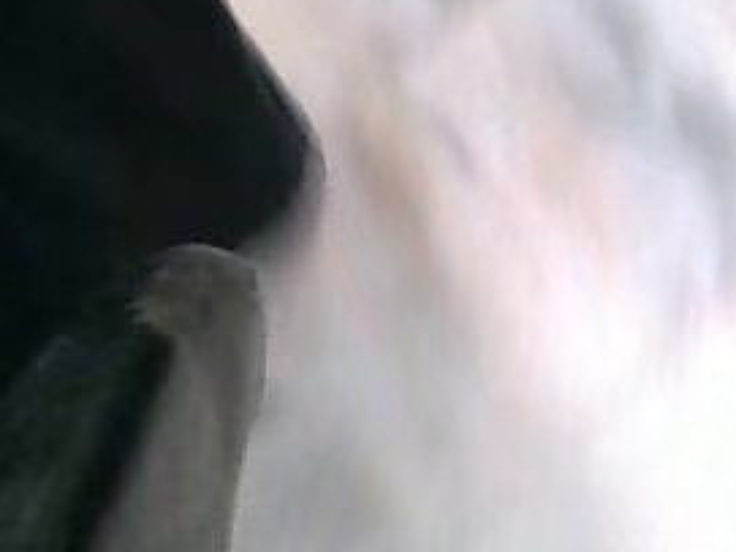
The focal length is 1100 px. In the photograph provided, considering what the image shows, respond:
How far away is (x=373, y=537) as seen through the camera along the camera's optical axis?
2.232 ft

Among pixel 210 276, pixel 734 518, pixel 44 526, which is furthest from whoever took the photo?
pixel 734 518

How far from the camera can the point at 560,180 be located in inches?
27.99

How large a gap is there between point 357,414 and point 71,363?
2.065 feet

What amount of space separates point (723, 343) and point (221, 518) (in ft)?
2.08

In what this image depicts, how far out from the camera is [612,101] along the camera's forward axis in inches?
28.24

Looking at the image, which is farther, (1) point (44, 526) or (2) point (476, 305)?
(2) point (476, 305)

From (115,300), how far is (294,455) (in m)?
0.63

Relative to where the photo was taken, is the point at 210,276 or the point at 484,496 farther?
the point at 484,496

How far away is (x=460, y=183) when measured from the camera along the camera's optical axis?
720 millimetres

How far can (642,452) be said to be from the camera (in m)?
0.67

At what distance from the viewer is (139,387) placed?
7.3 centimetres

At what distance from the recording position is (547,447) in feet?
2.23

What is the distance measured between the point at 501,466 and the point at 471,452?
0.066 ft

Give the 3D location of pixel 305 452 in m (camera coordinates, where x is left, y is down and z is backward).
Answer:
(0.039, 0.109, -0.698)

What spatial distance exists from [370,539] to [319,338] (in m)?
0.13

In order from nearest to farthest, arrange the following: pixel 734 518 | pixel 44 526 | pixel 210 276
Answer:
pixel 44 526 → pixel 210 276 → pixel 734 518

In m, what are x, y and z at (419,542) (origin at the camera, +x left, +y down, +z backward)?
(-0.032, 0.160, -0.674)

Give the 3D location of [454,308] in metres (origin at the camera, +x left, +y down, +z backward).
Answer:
(-0.056, 0.020, -0.705)

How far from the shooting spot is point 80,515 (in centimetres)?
6.4

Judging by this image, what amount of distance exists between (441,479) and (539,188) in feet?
0.64

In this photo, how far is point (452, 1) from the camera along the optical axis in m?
0.74

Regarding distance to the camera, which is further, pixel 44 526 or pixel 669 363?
pixel 669 363
